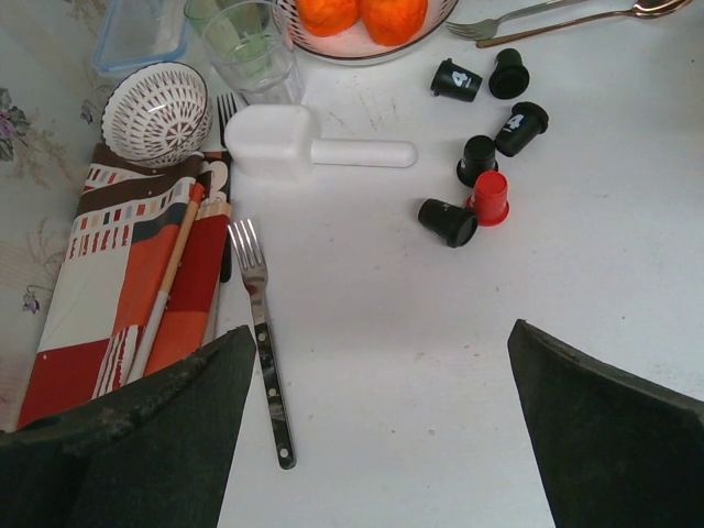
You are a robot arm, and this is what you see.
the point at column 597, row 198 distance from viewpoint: 368 mm.
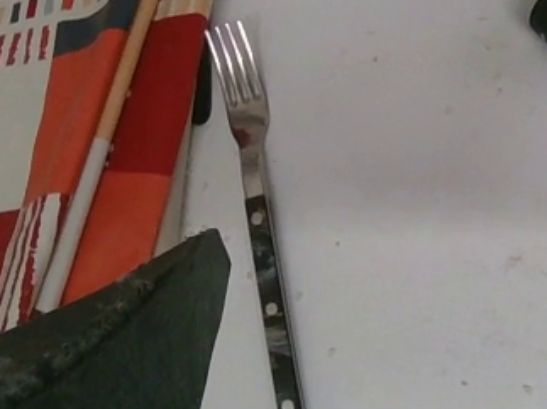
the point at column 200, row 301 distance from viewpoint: 133 mm.
